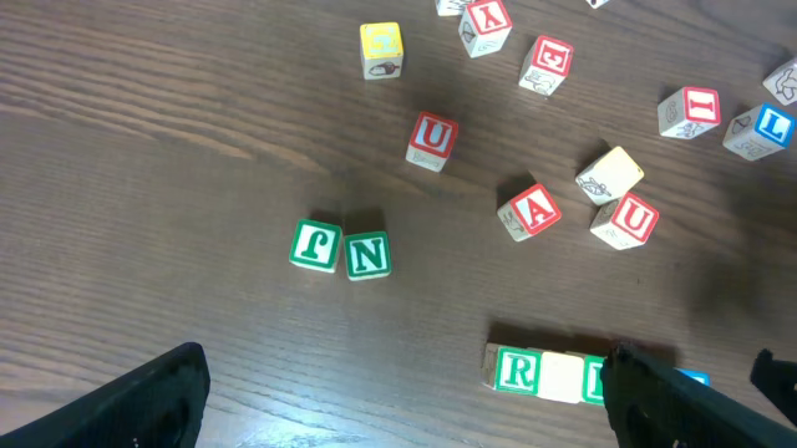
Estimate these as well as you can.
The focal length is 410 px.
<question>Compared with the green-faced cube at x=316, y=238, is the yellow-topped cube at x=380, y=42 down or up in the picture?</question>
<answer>Up.</answer>
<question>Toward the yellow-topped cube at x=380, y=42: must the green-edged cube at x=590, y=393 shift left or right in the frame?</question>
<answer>Left.</answer>
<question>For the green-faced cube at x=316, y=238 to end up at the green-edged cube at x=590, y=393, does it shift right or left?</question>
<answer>Right.</answer>
